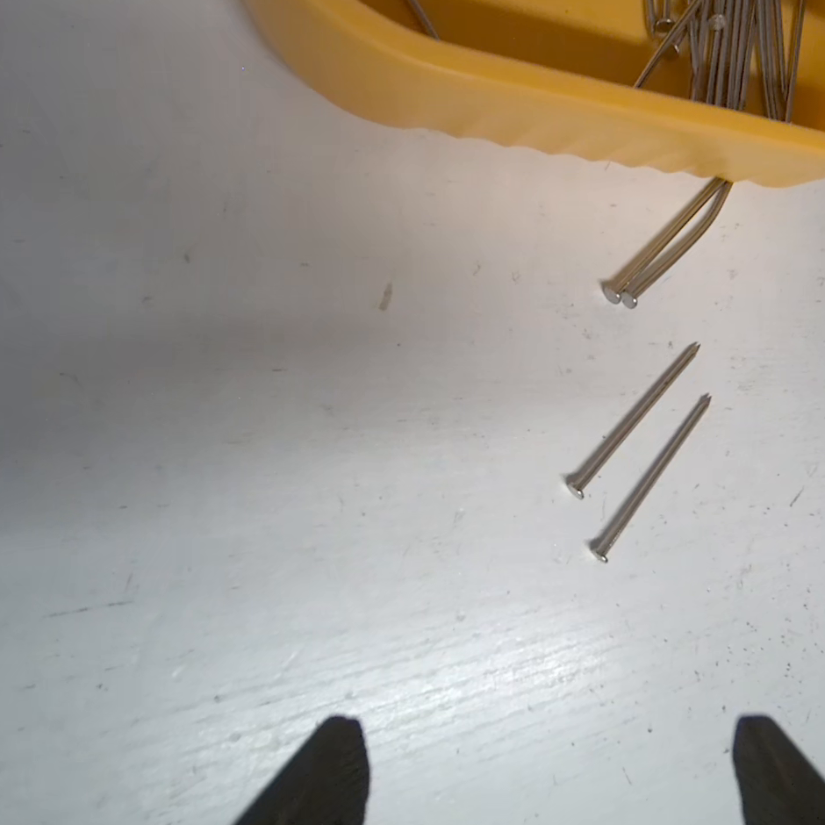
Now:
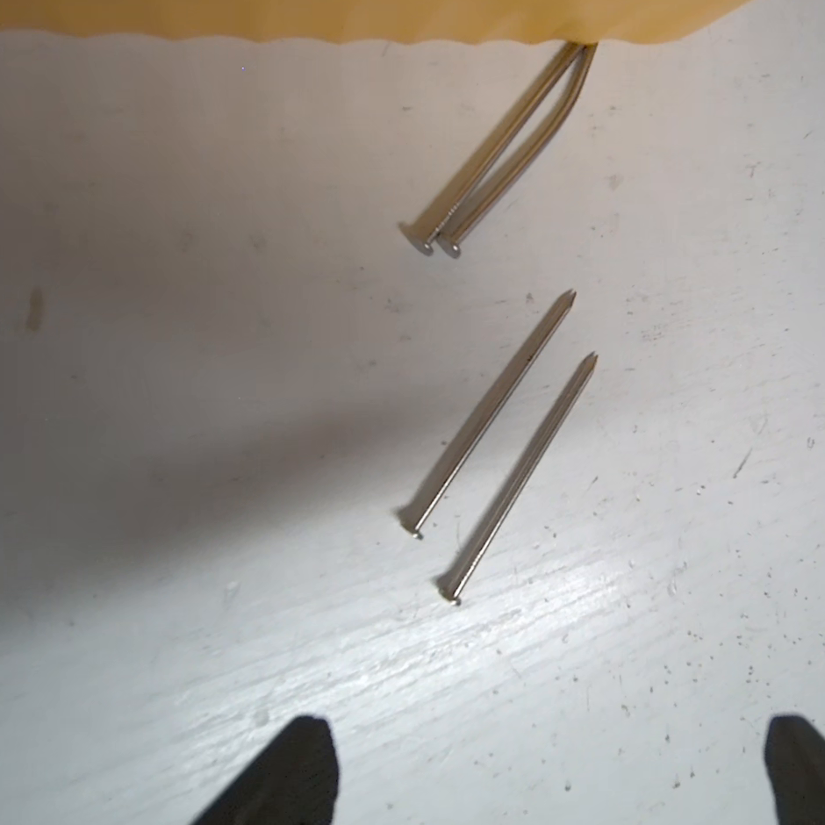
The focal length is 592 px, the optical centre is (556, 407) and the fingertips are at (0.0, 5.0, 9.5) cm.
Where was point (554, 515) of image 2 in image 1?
[667, 507]
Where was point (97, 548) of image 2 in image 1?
[389, 464]
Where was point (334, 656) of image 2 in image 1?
[513, 580]
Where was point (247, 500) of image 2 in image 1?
[479, 451]
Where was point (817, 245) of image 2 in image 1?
out of view
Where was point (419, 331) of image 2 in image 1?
[600, 354]
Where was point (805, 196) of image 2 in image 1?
out of view
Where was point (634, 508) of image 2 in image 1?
[720, 514]
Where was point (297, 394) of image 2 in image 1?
[521, 383]
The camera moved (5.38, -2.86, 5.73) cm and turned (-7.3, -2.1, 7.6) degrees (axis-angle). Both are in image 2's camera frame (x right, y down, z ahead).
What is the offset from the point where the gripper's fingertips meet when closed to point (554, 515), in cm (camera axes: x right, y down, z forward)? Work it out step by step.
Same point in image 1: (667, 507)
Lens distortion: small
With the camera's turn undone = (667, 507) rotated by (7.3, 2.1, -7.6) degrees = (695, 414)
Shift in x = 695 − 554 = 141 px
Pixels from centre = 695 − 556 = 139 px
Depth = (focal length × move right − pixels from centre × move ahead) / shift = (592 × 5.38 − 139 × 5.73) / 141 = (3184.96 − 796.47) / 141 = 2388.49 / 141 = 16.9 cm
Right of the camera ≈ -0.1 cm
Down from the camera ≈ 2.9 cm
From the fingertips = (right, down, depth) − fingertips = (-0.1, 2.9, 16.9) − (0.0, 5.0, 9.5) = (-0.1, -2.1, 7.4) cm
Would the fingertips close on that exact spot? no
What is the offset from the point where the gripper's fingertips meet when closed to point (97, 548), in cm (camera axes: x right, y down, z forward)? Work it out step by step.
Same point in image 1: (389, 464)
Lens distortion: small
With the camera's turn undone = (389, 464) rotated by (7.3, 2.1, -7.6) degrees = (417, 408)
Shift in x = 417 − 97 = 320 px
Pixels from centre = 417 − 556 = -139 px
Depth = (focal length × move right − pixels from centre × move ahead) / shift = (592 × 5.38 − (-139) × 5.73) / 320 = (3184.96 − (-796.47)) / 320 = 3981.43 / 320 = 12.4 cm
Right of the camera ≈ -9.6 cm
Down from the camera ≈ 2.8 cm
From the fingertips = (right, down, depth) − fingertips = (-9.6, 2.8, 12.4) − (0.0, 5.0, 9.5) = (-9.6, -2.2, 2.9) cm
Would the fingertips close on that exact spot? no
